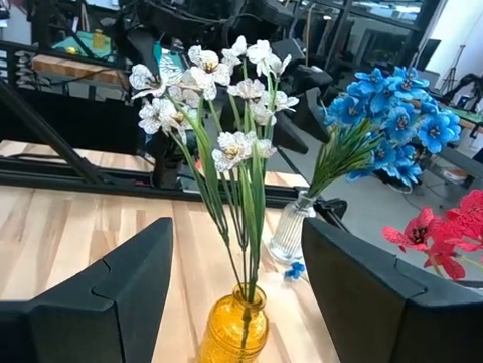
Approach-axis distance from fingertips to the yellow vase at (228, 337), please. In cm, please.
around 14.9 centimeters
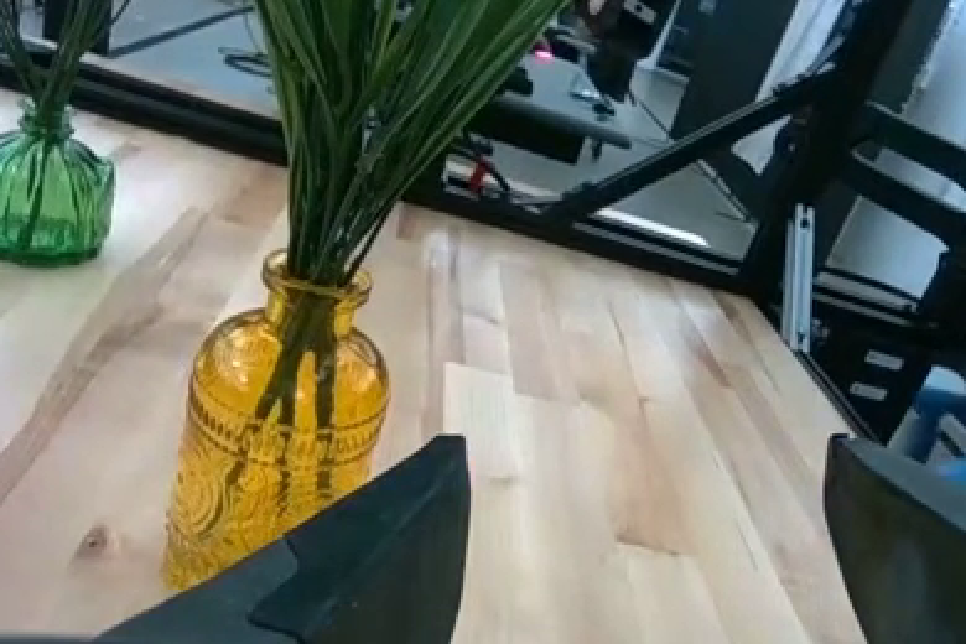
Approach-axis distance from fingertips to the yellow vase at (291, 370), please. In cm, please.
around 13.0 centimeters
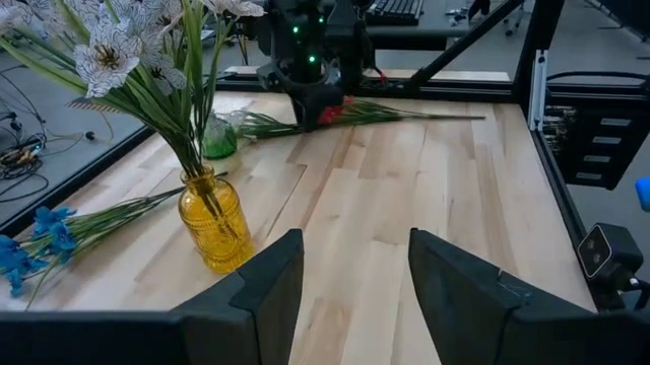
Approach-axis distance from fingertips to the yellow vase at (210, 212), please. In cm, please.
around 21.2 centimeters
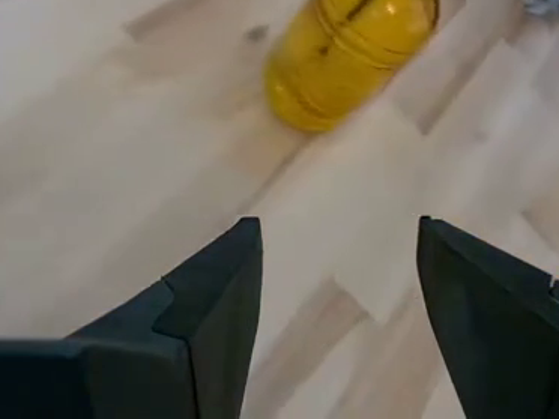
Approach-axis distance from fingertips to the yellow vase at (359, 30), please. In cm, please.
around 13.7 centimeters
